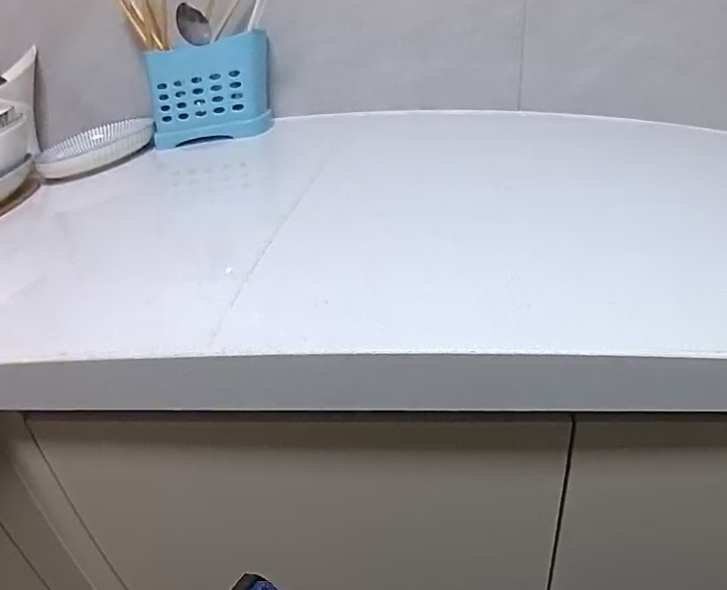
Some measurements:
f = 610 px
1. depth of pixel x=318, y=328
About 33.7 cm
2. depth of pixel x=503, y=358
About 30.2 cm
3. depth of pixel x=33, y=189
About 73.0 cm
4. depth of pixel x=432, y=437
About 35.7 cm
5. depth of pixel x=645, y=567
About 39.4 cm
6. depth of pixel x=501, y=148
About 62.2 cm
